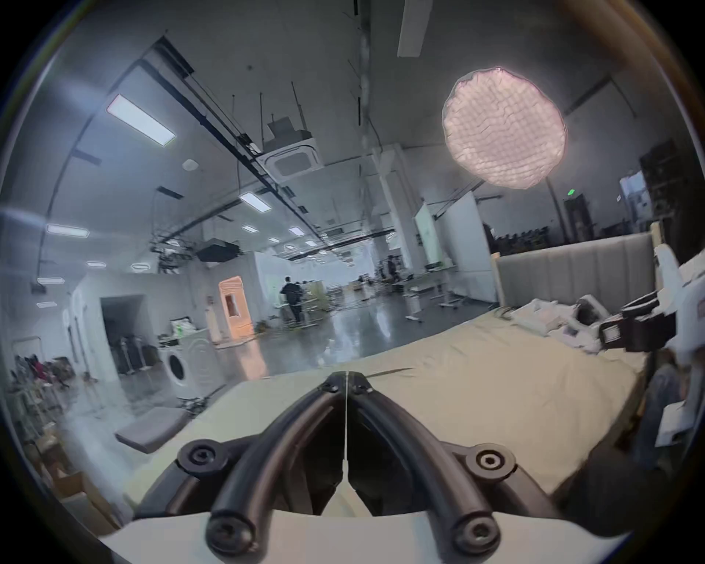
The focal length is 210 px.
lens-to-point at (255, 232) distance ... 7.47 metres.
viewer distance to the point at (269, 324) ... 6.69 metres.
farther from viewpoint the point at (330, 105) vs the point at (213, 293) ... The point at (213, 293).
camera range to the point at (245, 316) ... 6.92 metres.
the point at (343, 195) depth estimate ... 7.80 metres.
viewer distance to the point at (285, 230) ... 7.67 metres.
